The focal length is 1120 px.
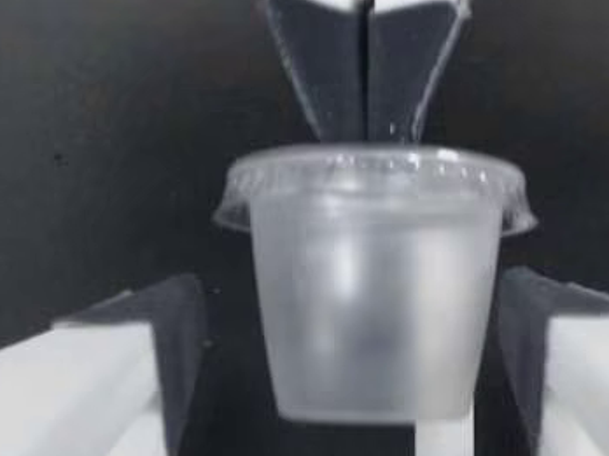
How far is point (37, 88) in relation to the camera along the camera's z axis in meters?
0.17

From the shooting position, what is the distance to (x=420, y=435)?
148mm

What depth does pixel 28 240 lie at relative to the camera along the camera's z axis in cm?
16.3

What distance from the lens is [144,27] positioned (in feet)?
0.59

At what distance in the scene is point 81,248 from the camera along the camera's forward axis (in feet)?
0.53

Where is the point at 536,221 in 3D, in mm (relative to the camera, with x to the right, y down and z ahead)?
(33, -1, 158)

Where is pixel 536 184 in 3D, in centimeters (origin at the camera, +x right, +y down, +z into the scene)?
(3.4, -0.6, 16.1)

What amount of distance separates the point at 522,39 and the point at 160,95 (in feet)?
0.18

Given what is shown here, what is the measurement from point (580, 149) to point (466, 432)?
46 millimetres

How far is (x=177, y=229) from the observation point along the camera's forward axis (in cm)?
16.2

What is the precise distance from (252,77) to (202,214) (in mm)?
24

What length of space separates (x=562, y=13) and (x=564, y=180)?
0.03m

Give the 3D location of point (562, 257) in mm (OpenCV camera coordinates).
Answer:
(36, 4, 155)

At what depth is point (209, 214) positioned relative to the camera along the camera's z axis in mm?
163

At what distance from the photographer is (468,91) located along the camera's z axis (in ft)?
0.55

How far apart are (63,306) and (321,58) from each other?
5.7 cm

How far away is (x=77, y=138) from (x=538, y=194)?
0.07 metres

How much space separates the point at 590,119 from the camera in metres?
0.17
